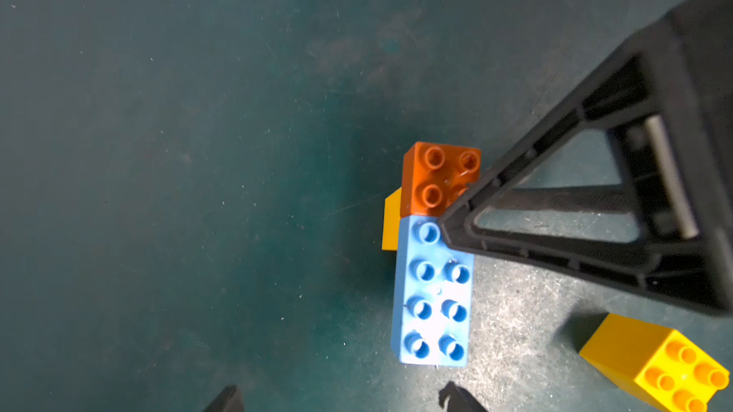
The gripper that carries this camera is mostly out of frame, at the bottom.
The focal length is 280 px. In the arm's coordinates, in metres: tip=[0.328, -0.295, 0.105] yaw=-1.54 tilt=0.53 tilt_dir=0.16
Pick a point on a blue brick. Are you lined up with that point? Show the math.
Blue brick: at (432, 289)
Going straight down, the gripper lands at: (354, 336)
Gap right in the image ≈ 0.038 m
Gap up in the image ≈ 0.034 m
Image right, in the arm's axes = (cos(yaw), sin(yaw)) = (cos(-1.54), sin(-1.54)) = (0.031, -1.000)
Image up, in the arm's axes = (-sin(yaw), cos(yaw)) = (1.000, 0.031)
Move = gap right * image right + gap up * image up = 0.038 * (0.031, -1.000) + 0.034 * (1.000, 0.031) = (0.035, -0.037) m
Target = tip + move = (0.328, -0.295) + (0.035, -0.037) = (0.363, -0.332) m
Length of the move = sqrt(0.035^2 + (-0.037)^2) = 0.051 m
Lined up (within 0.02 m)? 0.051 >= 0.02, so no
